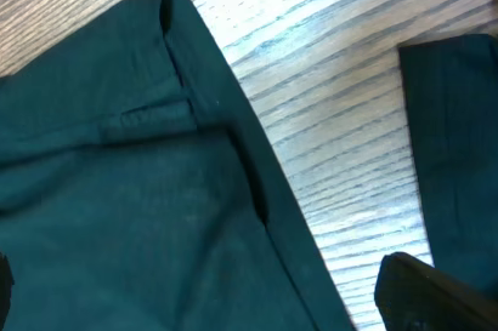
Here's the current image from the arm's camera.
Which side should the gripper move toward to increase its distance from the dark cloth near (494, 93)? left
To place the fabric near (88, 164) at the dark cloth near (494, 93), which direction across the image would it travel, left or right? right
To reach the fabric near (88, 164), which vertical direction in the picture must the dark cloth near (494, 93) travel? down
